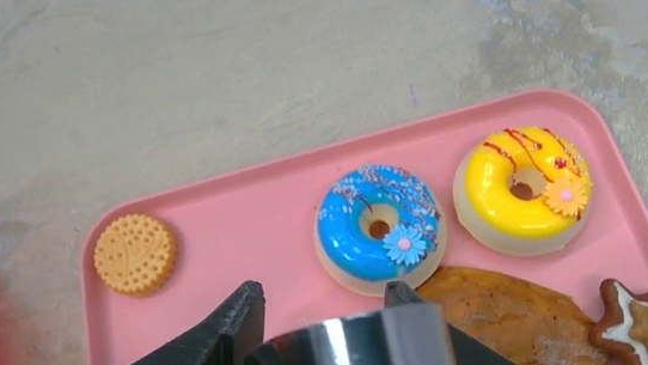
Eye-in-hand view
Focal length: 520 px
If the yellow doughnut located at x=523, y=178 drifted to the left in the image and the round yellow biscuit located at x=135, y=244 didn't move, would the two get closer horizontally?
yes

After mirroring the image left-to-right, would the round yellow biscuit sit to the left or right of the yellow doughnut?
right

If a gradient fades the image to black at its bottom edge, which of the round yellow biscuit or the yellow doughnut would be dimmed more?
the round yellow biscuit

